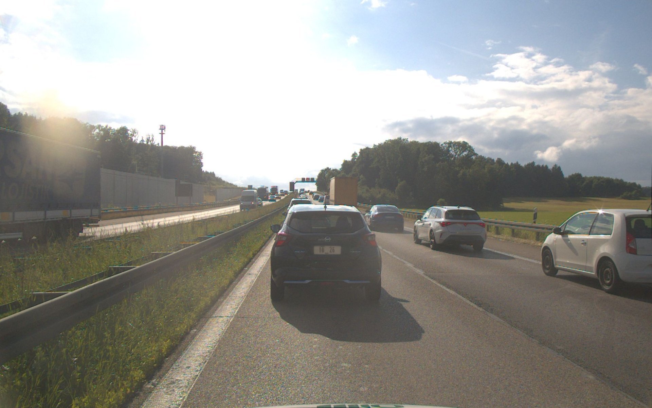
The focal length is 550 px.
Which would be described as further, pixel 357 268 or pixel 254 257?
pixel 254 257

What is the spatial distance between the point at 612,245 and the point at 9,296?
30.9 ft

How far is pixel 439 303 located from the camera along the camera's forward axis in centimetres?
843

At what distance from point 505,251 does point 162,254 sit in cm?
1300

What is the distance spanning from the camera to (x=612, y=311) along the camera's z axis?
800 centimetres

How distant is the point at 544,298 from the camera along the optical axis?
9.17 meters

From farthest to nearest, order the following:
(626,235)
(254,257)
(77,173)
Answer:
(77,173) → (254,257) → (626,235)

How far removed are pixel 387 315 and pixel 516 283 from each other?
4.34 meters

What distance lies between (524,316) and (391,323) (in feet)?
6.40

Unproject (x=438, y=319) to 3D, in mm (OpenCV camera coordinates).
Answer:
(1440, 1507, 7335)

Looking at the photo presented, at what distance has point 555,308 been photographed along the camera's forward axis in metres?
8.23

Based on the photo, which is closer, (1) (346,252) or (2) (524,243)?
(1) (346,252)

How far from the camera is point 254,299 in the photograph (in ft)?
28.2

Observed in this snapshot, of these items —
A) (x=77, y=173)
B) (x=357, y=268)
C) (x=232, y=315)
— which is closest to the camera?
(x=232, y=315)

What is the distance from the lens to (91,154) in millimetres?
26519

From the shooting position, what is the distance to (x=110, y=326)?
4742mm

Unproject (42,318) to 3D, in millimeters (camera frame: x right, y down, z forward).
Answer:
(-2096, 809, 3976)

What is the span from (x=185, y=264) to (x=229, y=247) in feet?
16.9

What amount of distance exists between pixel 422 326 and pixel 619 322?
2707 millimetres

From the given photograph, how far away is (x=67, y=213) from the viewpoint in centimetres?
2362

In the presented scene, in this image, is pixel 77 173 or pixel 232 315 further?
pixel 77 173

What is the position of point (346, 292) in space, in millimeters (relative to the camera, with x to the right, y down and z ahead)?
(257, 1471, 9208)

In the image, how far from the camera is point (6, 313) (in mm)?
4453
